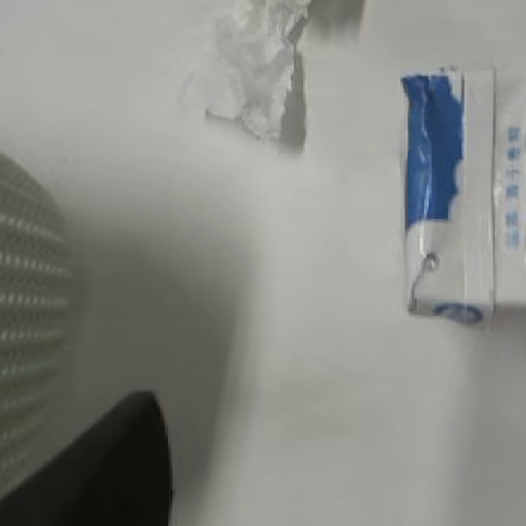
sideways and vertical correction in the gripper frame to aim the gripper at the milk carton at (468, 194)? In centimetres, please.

It's 2.8 cm to the right and 2.3 cm up.

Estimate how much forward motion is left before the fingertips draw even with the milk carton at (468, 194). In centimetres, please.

6.9 cm or so.

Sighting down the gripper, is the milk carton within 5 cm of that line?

Yes

